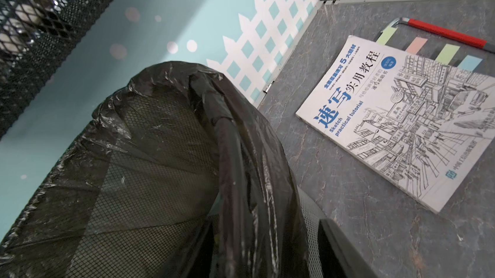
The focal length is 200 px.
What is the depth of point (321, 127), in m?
0.38
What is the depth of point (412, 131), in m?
0.31
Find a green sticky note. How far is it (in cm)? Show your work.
Location: (448, 52)
Edge pixels: (441, 62), (453, 45)
Apparent size = sqrt((453 - 441)^2 + (62 - 45)^2) = 21 px
Real size: about 3.6 cm
Distance = focal length * real size / apparent size = 200 * 3.6 / 21 = 34.3 cm
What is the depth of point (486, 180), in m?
0.24
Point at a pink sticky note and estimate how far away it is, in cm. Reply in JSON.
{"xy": [418, 41], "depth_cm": 36.1}
